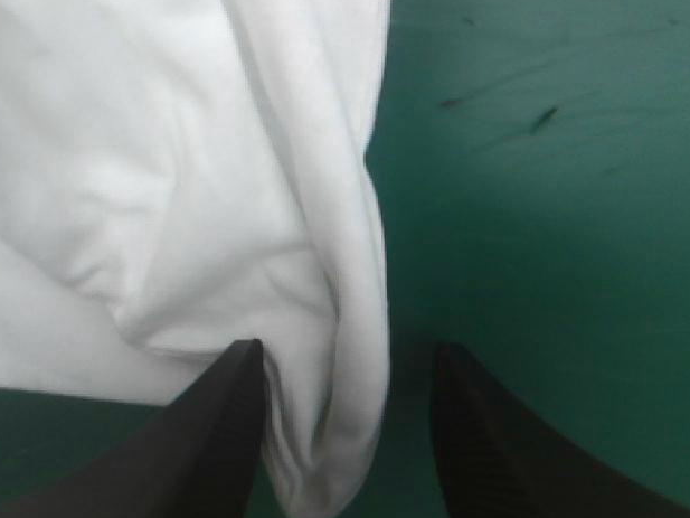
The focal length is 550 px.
When pixel (202, 105) and pixel (170, 384) are compared by camera distance, the farther is pixel (170, 384).
A straight line from pixel (592, 12) to pixel (226, 203) would be 78 mm long.
Between pixel (595, 342) and pixel (402, 12), the one that comes first in depth is pixel (402, 12).
